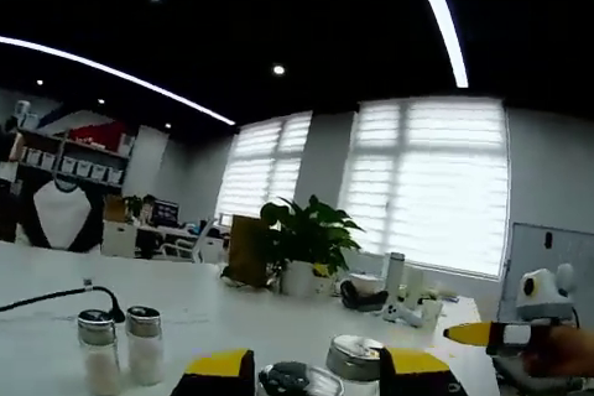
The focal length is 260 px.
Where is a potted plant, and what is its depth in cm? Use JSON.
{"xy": [306, 239], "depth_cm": 91.0}
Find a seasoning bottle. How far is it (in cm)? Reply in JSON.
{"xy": [298, 394], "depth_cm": 12.6}
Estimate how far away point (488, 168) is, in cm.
195.0
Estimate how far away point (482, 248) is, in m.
1.937
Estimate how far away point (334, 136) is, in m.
2.887
